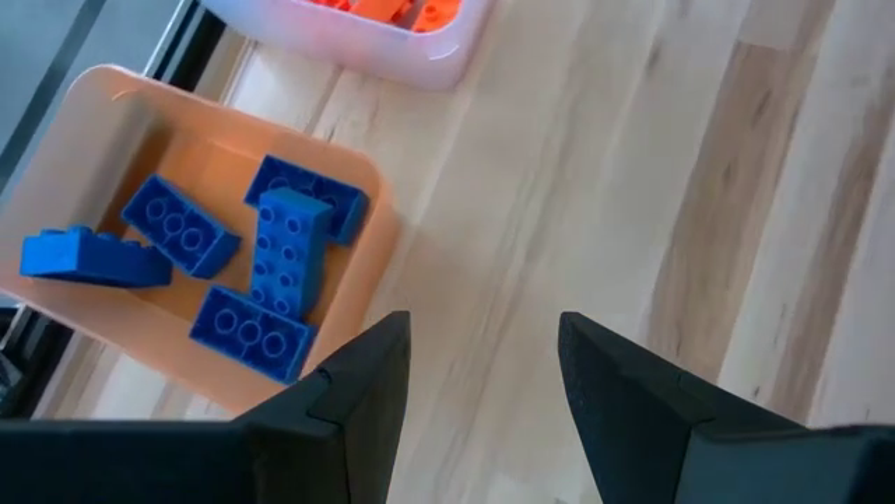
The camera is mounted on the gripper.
> Which vertical edge of the frame is not the closest one to the blue block at pixel x=182, y=230, right or left? Answer in JSON.
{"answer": "right"}
> To push the blue block at pixel x=182, y=230 out of the shot without it ever being centred, should the camera turn left or right? Answer in JSON.
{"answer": "right"}
